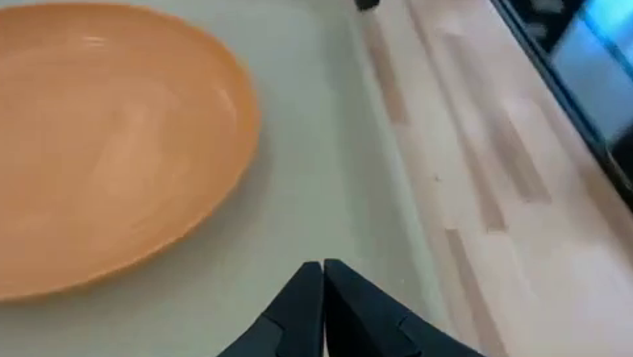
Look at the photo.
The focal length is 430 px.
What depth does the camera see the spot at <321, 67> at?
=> approximately 14.6 in
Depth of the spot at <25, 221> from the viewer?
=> approximately 8.6 in
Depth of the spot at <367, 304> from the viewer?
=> approximately 3.1 in
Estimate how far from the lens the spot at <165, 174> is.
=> approximately 10.1 in
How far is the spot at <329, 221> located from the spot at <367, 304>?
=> approximately 7.3 in
